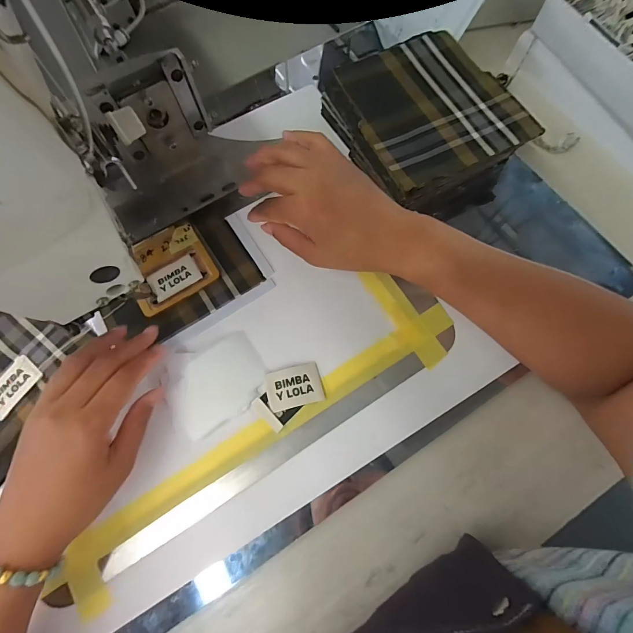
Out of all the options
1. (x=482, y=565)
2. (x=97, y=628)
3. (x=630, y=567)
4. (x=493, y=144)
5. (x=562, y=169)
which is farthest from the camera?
(x=562, y=169)

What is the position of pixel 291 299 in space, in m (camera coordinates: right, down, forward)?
(-0.024, -0.017, 0.327)

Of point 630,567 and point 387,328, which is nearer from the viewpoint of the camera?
point 630,567

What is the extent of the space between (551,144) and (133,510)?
1.869 feet

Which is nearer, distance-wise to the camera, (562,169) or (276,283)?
(276,283)

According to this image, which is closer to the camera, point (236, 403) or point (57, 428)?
point (57, 428)

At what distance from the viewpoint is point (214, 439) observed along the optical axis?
0.287 meters

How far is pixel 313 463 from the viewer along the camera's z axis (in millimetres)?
285

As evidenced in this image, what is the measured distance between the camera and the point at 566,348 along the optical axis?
0.256 meters

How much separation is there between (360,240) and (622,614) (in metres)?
0.250

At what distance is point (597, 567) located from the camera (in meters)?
0.186

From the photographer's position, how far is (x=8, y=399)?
11.63 inches

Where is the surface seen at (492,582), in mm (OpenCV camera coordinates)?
(104, 158, 200)

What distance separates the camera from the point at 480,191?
373 millimetres

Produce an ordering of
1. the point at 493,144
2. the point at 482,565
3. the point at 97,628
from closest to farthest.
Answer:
the point at 482,565 → the point at 97,628 → the point at 493,144

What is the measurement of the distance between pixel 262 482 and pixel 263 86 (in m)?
0.497

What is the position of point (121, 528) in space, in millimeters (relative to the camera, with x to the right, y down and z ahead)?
(-157, 170, 271)

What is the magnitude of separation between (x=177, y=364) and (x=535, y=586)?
0.980ft

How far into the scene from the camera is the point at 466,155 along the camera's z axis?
1.039ft

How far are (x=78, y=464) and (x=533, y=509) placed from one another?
1.146 ft

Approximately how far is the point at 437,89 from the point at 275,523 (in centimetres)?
43.5

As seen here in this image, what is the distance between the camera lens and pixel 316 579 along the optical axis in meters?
0.277

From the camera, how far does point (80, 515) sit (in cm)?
23.2
